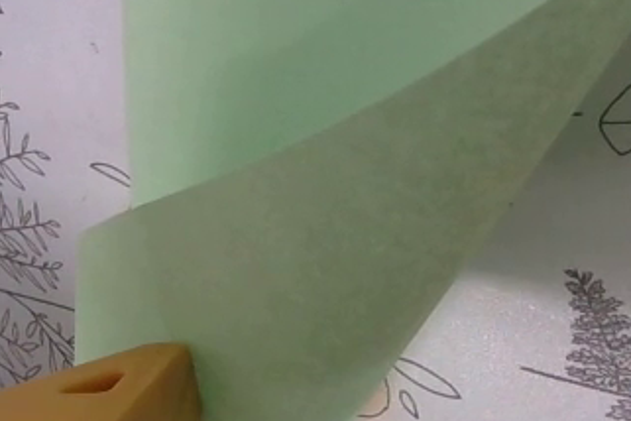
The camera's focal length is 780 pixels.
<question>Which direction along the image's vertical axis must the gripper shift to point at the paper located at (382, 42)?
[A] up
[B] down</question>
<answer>A</answer>
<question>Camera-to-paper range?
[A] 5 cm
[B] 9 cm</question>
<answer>B</answer>
